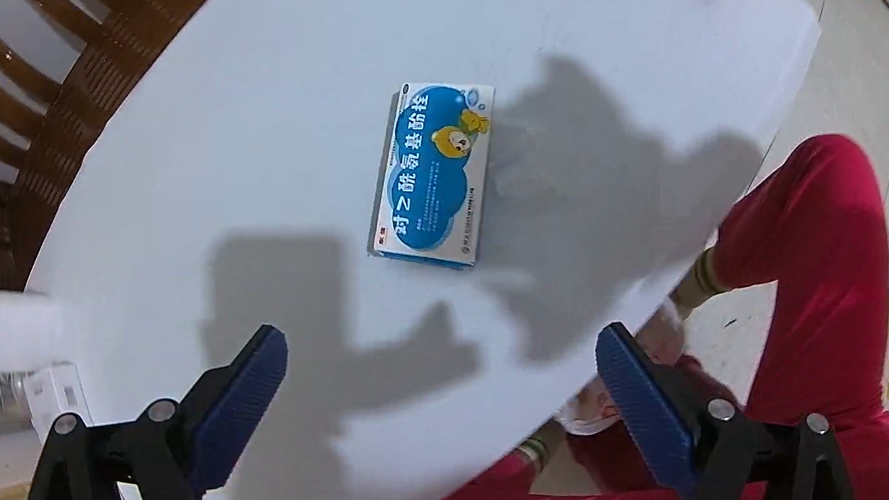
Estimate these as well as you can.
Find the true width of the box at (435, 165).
Width-wise, the box at (435, 165) comes in at 0.060 m.

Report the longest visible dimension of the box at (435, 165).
The object referred to as the box at (435, 165) is roughly 0.110 m long.

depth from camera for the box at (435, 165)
The camera sees the box at (435, 165) at a depth of 0.230 m.

